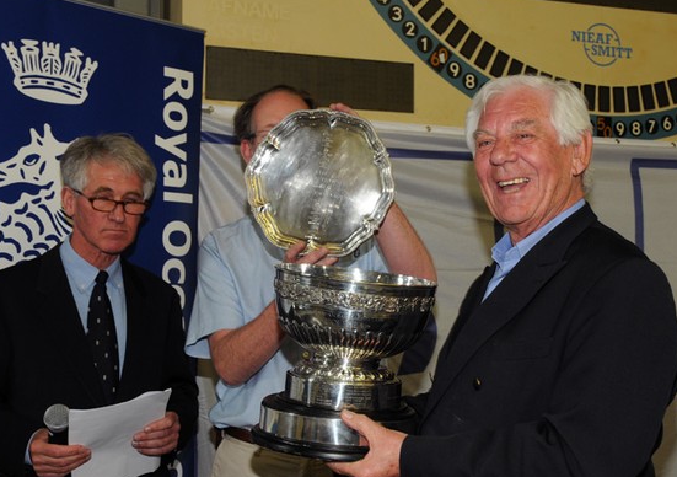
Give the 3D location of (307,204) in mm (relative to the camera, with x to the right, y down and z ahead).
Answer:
(-68, -74, 2116)

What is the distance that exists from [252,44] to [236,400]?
1728mm

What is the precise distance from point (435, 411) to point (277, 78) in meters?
2.20

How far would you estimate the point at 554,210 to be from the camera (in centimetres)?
173

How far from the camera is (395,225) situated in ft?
7.16

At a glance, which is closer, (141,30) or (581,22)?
(141,30)

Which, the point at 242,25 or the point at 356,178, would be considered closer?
the point at 356,178

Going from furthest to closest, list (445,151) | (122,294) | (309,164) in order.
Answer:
(445,151) > (122,294) > (309,164)

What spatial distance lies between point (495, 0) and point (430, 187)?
1.03m

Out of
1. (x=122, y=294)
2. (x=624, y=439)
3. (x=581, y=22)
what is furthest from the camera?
(x=581, y=22)

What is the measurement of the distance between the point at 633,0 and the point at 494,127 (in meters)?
2.86

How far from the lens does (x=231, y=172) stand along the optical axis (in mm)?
3244

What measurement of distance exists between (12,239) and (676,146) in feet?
8.57

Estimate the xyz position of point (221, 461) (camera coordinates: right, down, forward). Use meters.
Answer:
(-0.28, 0.54, 2.34)

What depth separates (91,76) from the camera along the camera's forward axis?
2.72 metres

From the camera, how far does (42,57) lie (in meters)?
2.62

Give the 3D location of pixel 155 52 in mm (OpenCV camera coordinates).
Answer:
(-537, -546, 2839)

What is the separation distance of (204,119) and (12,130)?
774 mm

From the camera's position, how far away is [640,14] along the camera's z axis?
4291 mm

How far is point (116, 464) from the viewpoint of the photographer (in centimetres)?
232

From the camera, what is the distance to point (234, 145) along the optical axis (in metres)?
3.25

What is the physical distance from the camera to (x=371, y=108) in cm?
379

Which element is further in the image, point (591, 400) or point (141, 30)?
point (141, 30)
